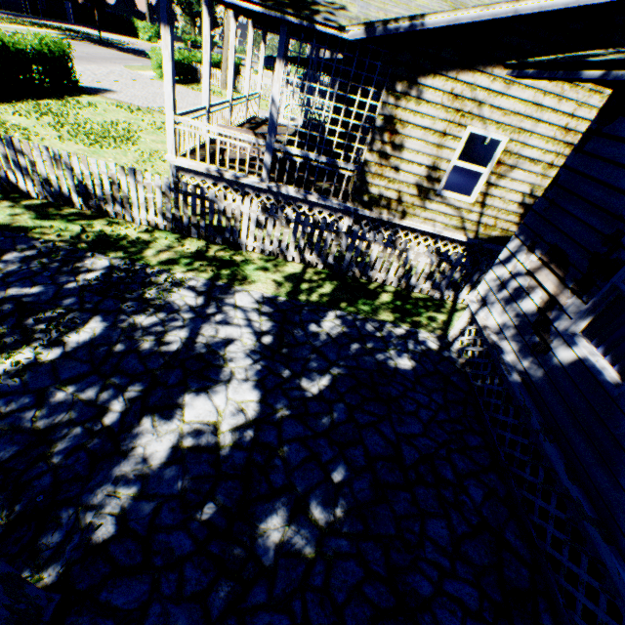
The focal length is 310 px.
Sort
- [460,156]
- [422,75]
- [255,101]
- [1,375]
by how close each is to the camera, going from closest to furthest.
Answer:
[1,375] < [422,75] < [255,101] < [460,156]

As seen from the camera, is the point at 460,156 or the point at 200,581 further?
the point at 460,156

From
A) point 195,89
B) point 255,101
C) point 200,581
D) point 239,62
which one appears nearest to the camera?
point 200,581

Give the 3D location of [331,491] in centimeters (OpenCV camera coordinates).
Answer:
(23, 217, 379)

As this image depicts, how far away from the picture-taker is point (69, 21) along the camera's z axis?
148 feet

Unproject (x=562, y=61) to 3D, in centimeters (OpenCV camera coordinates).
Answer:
(262, -263, 327)

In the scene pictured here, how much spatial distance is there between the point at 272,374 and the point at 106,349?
246cm

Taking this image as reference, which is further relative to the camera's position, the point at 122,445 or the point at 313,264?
the point at 313,264

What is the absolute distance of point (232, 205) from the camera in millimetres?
6938

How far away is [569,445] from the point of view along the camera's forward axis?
11.8 ft

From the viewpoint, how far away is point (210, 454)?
3.79m

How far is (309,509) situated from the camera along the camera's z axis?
141 inches

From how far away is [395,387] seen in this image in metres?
5.33

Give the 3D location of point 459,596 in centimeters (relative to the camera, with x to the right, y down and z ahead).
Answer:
(154, 298, 328)

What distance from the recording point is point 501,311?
528 centimetres

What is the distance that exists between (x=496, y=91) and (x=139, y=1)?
82181 mm

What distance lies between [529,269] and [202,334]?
534cm

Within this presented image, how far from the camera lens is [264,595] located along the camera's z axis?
2.93 m

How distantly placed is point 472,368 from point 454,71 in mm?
6304

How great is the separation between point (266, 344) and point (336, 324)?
157 cm

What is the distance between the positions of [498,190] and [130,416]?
937 centimetres

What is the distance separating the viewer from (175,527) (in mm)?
3168

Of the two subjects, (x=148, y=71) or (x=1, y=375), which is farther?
(x=148, y=71)
